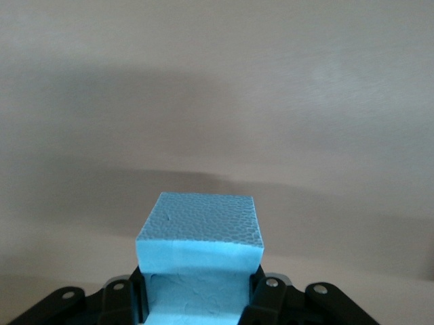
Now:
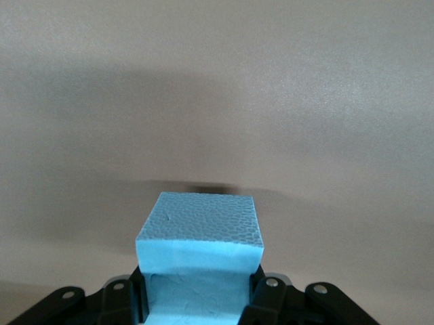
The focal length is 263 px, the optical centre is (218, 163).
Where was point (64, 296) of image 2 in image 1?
on the gripper
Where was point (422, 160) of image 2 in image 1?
[382, 159]
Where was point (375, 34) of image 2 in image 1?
[336, 50]
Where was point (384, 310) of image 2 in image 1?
[354, 293]
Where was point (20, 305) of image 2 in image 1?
[31, 287]
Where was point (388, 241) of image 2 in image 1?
[355, 231]
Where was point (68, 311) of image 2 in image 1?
on the gripper
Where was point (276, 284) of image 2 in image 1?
on the gripper
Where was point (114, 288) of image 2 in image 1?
on the gripper
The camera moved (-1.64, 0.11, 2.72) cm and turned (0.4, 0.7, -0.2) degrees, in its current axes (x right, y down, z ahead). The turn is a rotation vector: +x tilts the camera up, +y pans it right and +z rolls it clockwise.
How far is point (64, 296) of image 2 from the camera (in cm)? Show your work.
Same point in image 1: it moves with the camera, so can't triangulate
Depth by eye ≈ 10.3 cm
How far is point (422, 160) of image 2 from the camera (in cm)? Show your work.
Same point in image 1: (382, 159)
Lens distortion: small
Without the rotation = (382, 159) rotated by (-0.4, -0.7, 0.2) degrees = (378, 161)
Disparity in x = 378 - 422 = -44 px
Pixels from centre = 378 - 218 = 160 px
Depth = (focal length × move right - pixels from centre × move ahead) / disparity = (263 × (-1.64) - 160 × 2.72) / (-44) = (-431.32 - 435.2) / (-44) = -866.52 / (-44) = 19.7 cm
